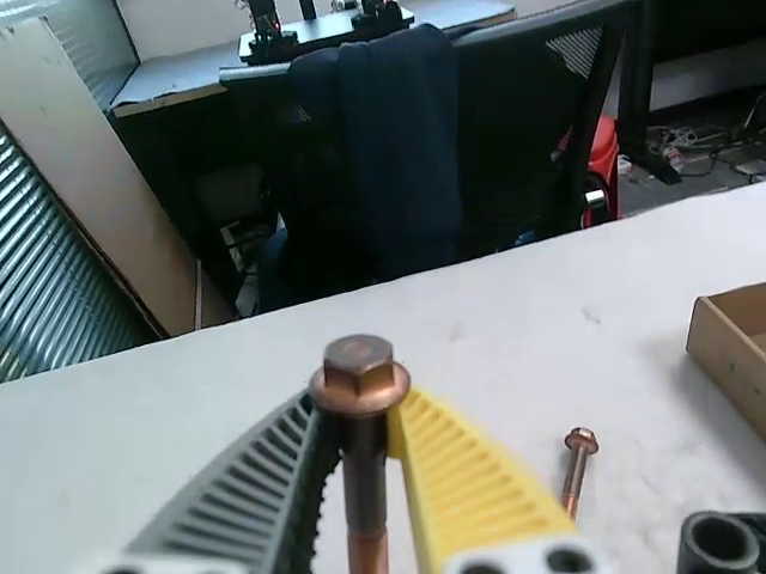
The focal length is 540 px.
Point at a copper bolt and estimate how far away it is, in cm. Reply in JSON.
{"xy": [581, 441], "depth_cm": 35.4}
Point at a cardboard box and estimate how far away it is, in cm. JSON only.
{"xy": [727, 331], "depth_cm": 36.6}
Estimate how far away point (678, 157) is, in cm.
235.1
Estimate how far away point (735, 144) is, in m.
2.342
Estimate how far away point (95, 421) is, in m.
0.516
